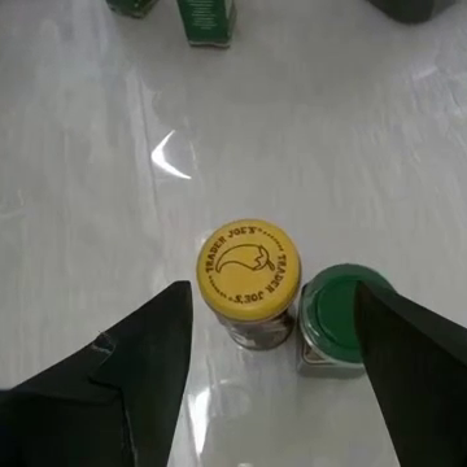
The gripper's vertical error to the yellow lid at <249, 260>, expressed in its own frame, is 2.6 cm down.
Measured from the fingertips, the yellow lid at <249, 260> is 8.8 cm away.
